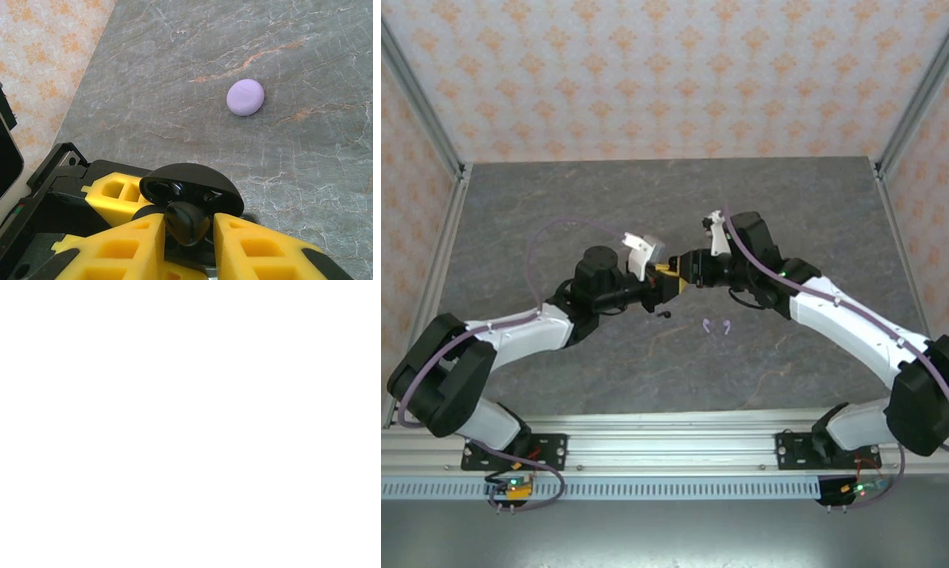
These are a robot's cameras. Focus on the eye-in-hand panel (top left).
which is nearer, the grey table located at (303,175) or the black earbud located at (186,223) The black earbud
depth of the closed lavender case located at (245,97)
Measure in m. 0.290 m
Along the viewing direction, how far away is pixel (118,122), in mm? 451 mm
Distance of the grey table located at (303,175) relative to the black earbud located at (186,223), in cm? 20.2 cm
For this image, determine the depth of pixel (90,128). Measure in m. 0.501 m
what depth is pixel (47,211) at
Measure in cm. 11.4 cm
